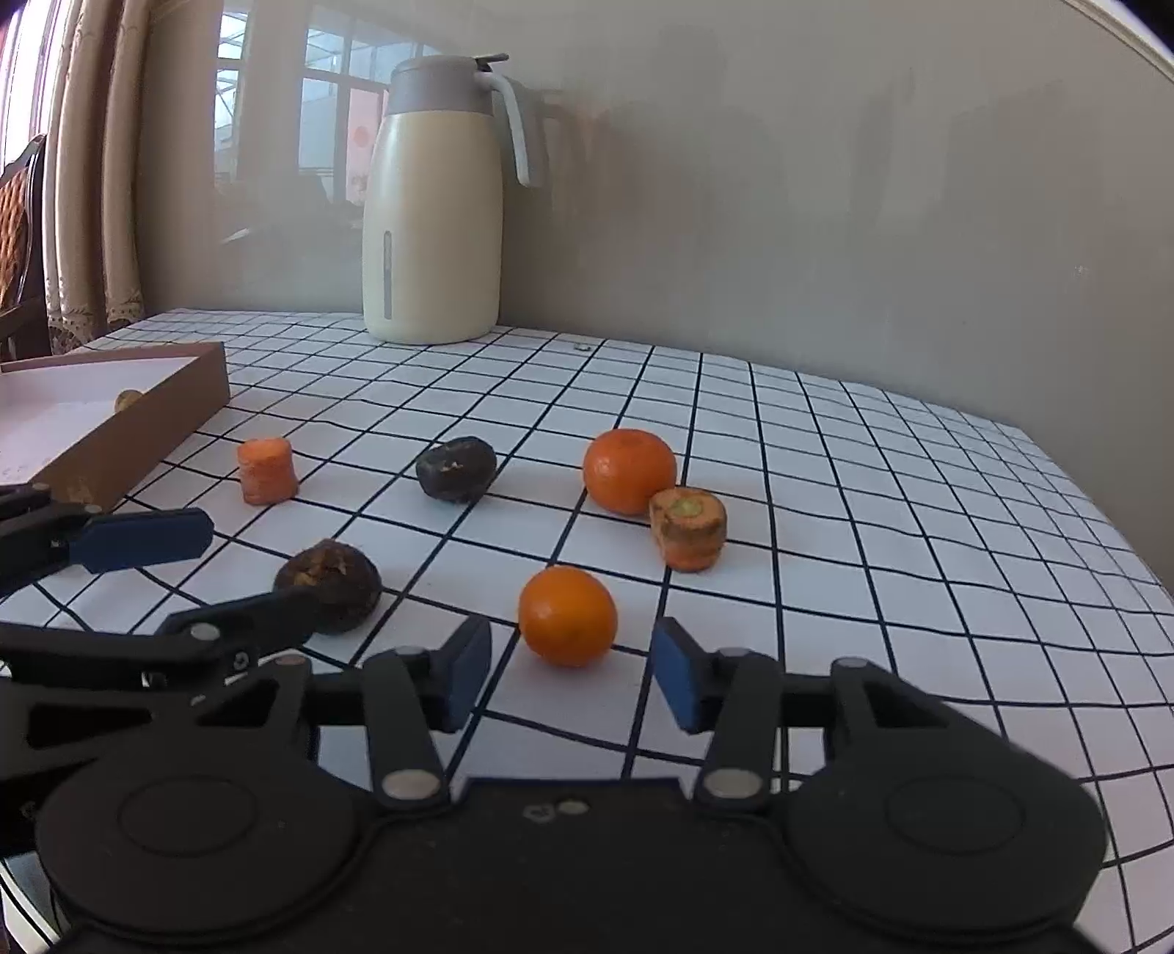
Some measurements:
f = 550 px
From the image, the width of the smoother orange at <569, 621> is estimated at 3 centimetres.
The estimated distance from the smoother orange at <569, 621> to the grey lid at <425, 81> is 45 centimetres.
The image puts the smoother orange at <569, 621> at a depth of 16 centimetres.
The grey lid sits 35 centimetres from the camera.
